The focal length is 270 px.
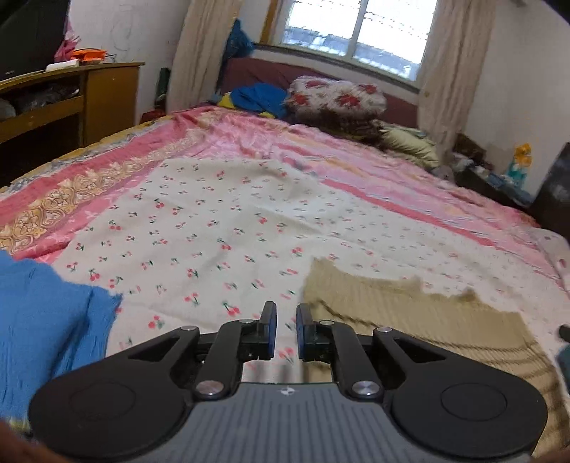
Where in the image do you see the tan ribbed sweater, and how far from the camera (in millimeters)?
(410,313), 263 millimeters

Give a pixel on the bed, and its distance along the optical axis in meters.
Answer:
[221, 214], 0.340 meters

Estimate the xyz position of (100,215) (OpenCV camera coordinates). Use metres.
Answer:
(-0.252, -0.042, 0.292)

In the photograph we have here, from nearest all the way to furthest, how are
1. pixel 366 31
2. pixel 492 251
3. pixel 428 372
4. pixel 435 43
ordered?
pixel 428 372
pixel 492 251
pixel 435 43
pixel 366 31

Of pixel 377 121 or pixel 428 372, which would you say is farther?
pixel 377 121

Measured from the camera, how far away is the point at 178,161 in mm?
446

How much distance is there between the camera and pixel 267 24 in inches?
64.67

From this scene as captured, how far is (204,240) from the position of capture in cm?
29.7

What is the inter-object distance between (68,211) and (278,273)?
1.031 feet

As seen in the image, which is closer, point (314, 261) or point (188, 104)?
point (314, 261)

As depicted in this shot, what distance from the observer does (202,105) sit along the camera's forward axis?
1646mm

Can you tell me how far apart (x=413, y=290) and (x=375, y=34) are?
2.43 m

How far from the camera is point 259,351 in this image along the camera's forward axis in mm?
97

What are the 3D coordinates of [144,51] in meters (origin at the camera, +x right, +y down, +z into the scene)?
(-1.082, -1.479, 1.377)

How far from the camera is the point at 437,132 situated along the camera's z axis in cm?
169.8

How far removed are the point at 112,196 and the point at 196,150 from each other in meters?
0.27

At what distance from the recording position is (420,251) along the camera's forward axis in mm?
424

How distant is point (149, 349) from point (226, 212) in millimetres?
280

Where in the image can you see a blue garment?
(43, 321)

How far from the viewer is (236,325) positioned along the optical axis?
9.9cm
